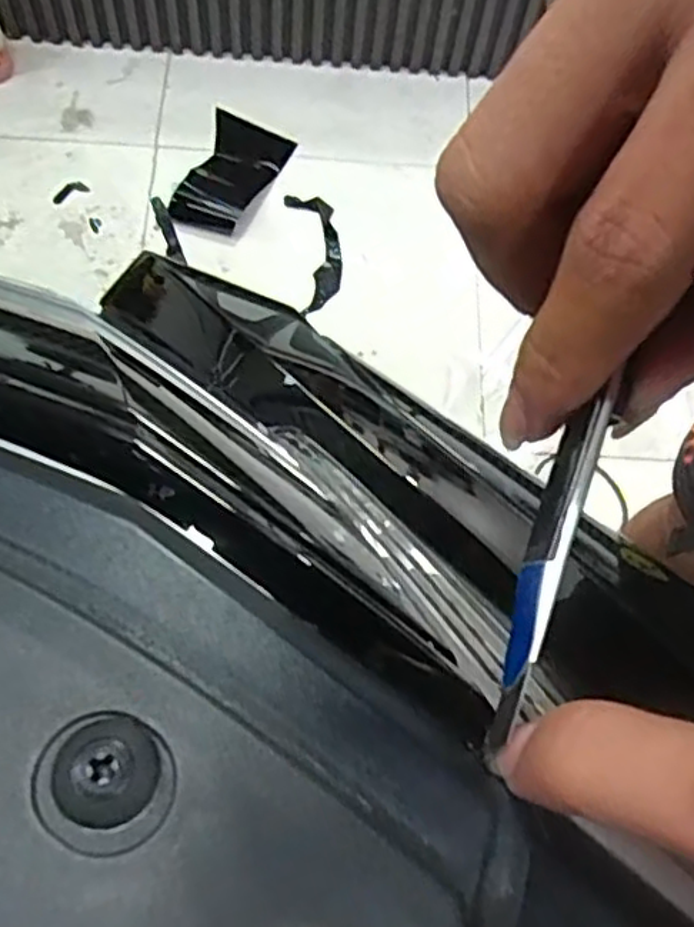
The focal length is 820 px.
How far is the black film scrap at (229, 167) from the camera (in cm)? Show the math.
Endpoints: (257, 124), (202, 230)
Physical size: about 22.0 cm
Apparent size = sqrt((257 - 202)^2 + (230 - 124)^2) = 119 px
Depth = focal length * physical size / apparent size = 820 * 22.0 / 119 = 151.6 cm
